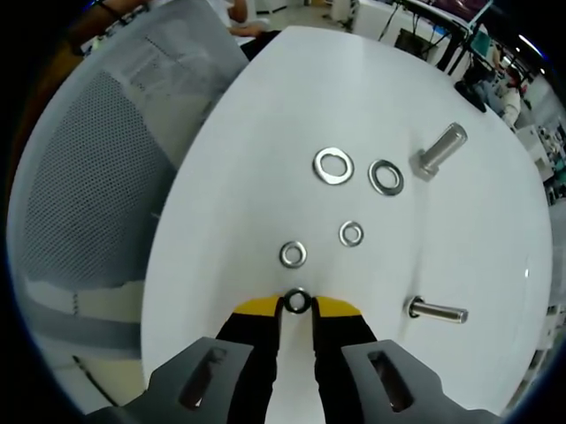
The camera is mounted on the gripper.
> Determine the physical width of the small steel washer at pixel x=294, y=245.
Around 1.9 cm across.
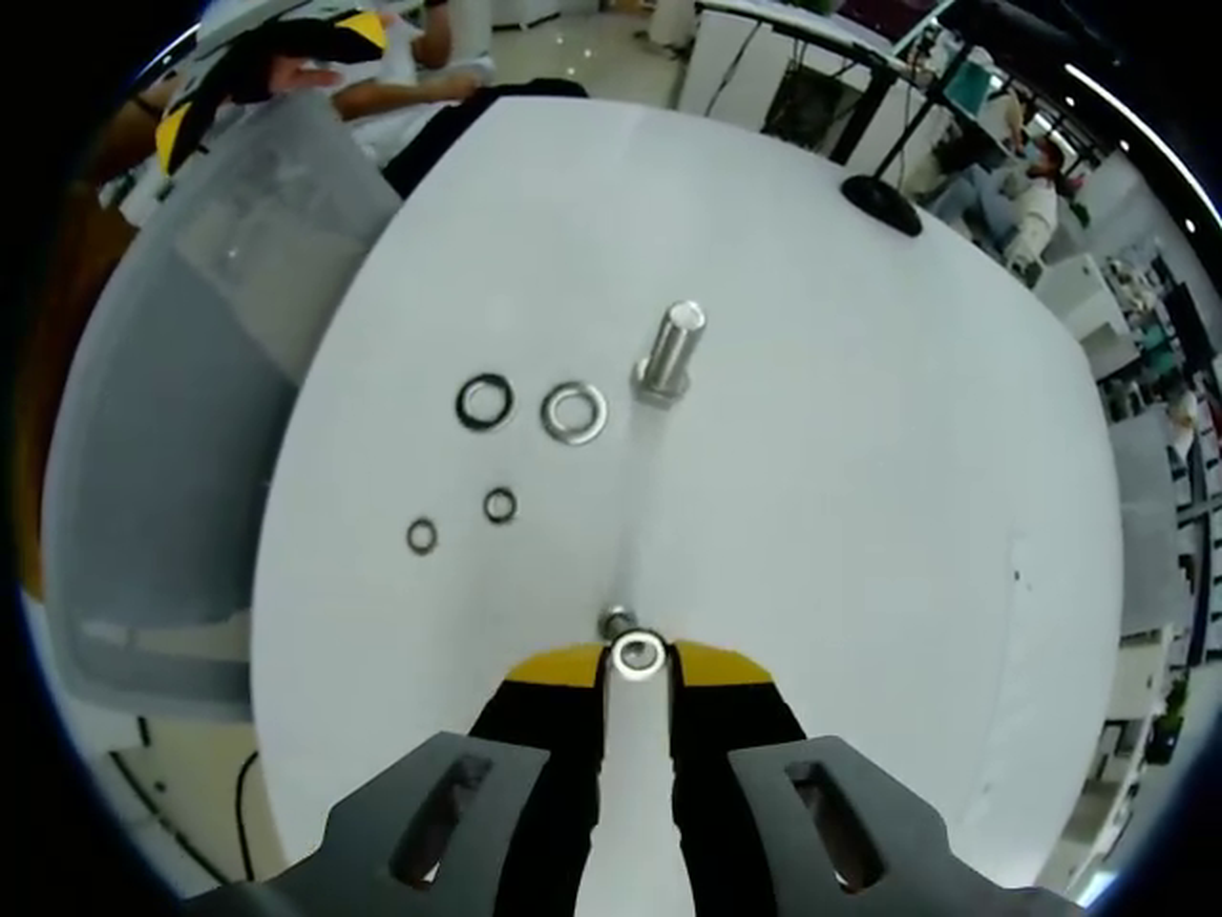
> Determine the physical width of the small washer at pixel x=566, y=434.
Around 3.6 cm across.
